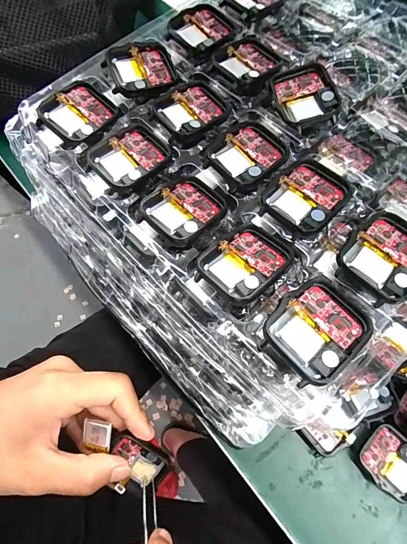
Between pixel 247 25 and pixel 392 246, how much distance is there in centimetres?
19.6

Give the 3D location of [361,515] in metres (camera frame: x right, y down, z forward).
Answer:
(0.111, 0.171, 0.226)

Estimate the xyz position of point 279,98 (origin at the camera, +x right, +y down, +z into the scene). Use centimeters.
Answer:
(5.0, -11.3, 20.4)

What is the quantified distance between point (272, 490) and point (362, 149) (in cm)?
24.4

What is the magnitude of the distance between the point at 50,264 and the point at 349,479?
1021 millimetres

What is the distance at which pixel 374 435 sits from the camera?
235 mm

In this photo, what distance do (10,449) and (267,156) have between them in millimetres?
232

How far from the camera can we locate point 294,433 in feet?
0.80

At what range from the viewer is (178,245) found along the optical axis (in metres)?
0.17

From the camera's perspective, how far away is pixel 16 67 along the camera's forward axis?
0.991ft

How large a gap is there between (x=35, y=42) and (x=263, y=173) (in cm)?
28.7

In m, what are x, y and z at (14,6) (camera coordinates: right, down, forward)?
(-0.179, -0.252, 0.292)

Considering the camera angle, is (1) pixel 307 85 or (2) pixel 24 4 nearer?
(1) pixel 307 85

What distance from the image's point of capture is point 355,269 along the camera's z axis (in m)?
0.16

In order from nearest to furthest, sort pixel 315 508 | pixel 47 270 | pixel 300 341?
pixel 300 341, pixel 315 508, pixel 47 270

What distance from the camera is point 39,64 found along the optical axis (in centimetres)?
30.7

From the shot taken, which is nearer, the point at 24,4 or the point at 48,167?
the point at 48,167

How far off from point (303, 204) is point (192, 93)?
4.24 inches

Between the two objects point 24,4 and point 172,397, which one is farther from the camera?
point 172,397

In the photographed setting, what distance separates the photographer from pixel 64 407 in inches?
7.45

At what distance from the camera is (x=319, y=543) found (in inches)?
8.71

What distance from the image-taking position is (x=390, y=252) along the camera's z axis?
0.16 m

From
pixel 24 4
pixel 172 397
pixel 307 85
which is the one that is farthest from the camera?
pixel 172 397
